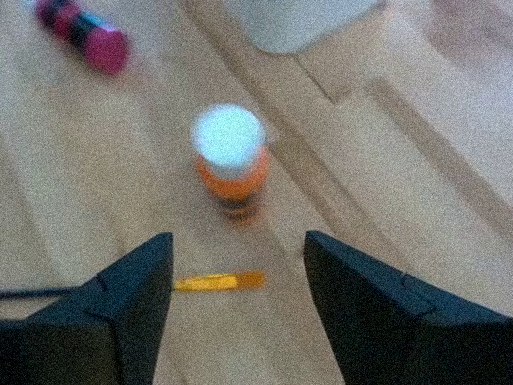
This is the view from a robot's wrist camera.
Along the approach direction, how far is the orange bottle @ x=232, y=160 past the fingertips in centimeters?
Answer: 3.9
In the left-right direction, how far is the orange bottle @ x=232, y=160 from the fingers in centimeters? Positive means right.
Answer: -0.3
